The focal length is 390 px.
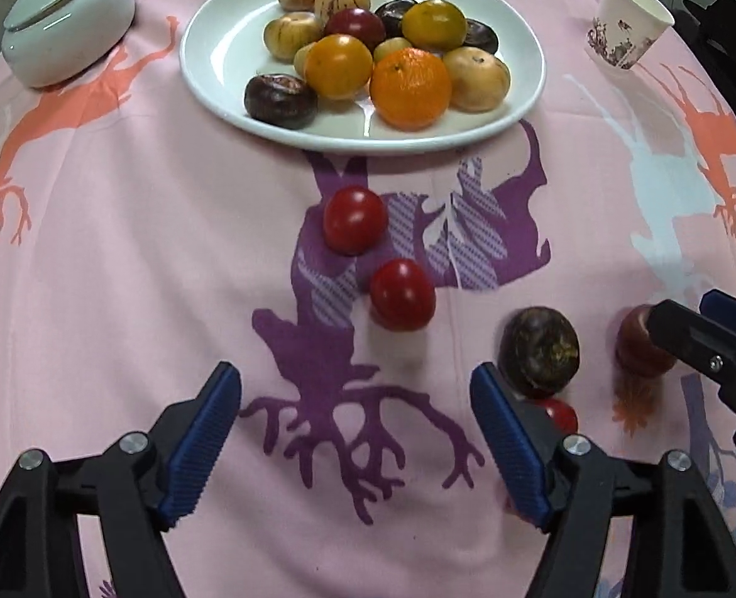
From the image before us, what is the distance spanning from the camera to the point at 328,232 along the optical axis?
176 millimetres

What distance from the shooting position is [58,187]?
187 millimetres

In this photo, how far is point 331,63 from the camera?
177 mm

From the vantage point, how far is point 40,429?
0.473 ft

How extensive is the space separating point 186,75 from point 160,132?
4.2cm

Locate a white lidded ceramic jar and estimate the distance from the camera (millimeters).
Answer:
(65,24), 173 millimeters

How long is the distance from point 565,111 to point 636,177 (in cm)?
7.2

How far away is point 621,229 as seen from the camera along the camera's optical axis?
0.683ft

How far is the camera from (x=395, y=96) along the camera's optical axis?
18.4cm

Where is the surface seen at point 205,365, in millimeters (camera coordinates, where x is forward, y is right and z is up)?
(168, -75, -32)

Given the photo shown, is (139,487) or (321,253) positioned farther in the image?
(321,253)

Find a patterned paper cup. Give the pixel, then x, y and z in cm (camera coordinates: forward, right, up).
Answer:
[628, 22], at (20.3, 22.2, 22.1)

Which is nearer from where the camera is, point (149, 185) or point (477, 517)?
point (477, 517)

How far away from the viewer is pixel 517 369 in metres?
0.163

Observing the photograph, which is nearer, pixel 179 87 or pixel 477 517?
pixel 477 517

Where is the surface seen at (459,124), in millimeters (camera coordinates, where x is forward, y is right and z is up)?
(210, 56, 104)

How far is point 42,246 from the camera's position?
17.4 centimetres

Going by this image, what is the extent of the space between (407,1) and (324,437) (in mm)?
291

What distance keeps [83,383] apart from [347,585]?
16.2 centimetres

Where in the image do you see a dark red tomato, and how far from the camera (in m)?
[637, 351], 0.162 m

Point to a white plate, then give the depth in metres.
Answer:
[222, 55], 0.217 metres

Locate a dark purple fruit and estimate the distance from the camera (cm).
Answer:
(540, 352), 16.1 cm
